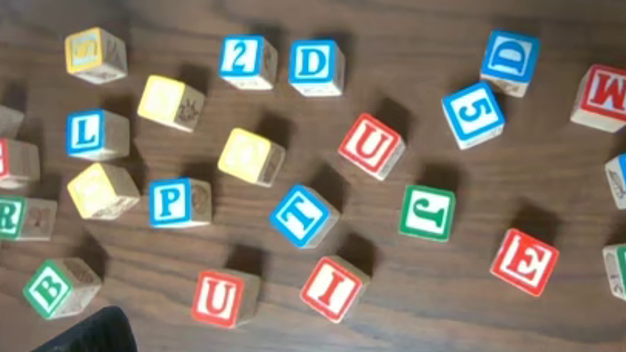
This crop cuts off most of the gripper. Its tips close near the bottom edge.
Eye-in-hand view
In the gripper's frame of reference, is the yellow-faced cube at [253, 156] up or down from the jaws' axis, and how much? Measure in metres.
0.069m down.
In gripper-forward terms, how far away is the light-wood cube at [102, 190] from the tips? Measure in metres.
Roughly 0.232m.
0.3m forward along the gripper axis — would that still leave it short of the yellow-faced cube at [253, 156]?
Nope.
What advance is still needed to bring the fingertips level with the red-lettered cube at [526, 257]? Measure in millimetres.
Roughly 166mm.
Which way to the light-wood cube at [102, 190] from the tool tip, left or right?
Left.
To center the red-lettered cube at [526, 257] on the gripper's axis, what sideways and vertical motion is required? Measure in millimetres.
89mm right, 103mm down.
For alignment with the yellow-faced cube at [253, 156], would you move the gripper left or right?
Left.
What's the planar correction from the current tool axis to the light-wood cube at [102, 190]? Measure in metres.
0.188m left, 0.098m down.
